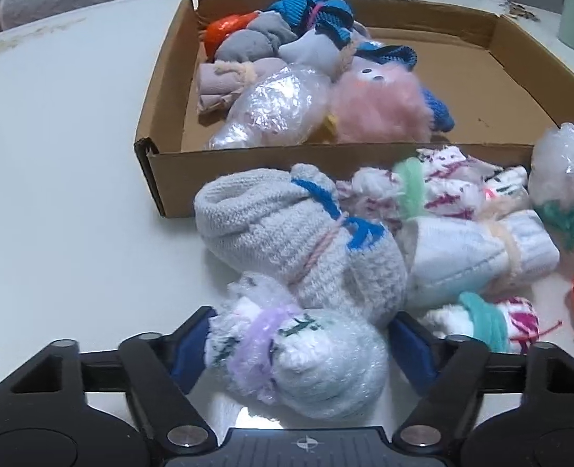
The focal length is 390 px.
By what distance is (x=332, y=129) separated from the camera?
0.22 metres

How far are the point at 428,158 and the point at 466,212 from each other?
32 millimetres

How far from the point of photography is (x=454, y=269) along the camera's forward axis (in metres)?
0.15

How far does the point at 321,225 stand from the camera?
0.485ft

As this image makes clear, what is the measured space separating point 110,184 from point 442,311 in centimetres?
19.5

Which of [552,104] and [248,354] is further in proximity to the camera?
[552,104]

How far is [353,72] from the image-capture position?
8.62 inches

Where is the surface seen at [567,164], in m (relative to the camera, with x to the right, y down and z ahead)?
(0.134, -0.033, 0.153)

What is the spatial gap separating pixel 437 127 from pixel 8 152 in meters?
0.31

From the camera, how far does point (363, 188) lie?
17.7 cm

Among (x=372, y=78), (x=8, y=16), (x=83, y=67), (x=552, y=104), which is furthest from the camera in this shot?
(x=8, y=16)

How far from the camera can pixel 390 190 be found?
0.565 feet

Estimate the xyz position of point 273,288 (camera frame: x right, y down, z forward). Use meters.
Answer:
(-0.005, 0.020, 0.145)

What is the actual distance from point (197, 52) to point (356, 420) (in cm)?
30.7

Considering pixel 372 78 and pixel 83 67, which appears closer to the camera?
pixel 372 78

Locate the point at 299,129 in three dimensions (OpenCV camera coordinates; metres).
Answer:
(0.006, -0.056, 0.208)

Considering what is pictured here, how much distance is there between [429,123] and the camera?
0.693 feet

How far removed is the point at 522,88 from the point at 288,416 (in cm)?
35.2

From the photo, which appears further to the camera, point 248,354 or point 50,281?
point 50,281

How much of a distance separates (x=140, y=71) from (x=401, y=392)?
0.32 metres

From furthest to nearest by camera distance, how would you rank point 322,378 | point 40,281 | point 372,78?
point 372,78, point 40,281, point 322,378

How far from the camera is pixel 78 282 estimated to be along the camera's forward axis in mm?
180

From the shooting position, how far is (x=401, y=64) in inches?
9.34
